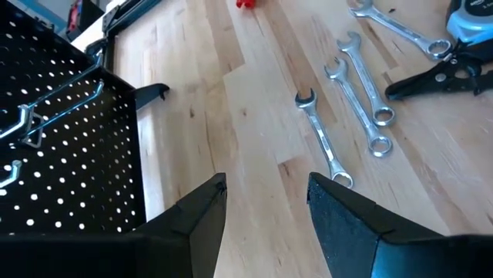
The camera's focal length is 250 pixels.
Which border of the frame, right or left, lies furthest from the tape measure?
left
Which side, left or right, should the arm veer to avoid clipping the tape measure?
left
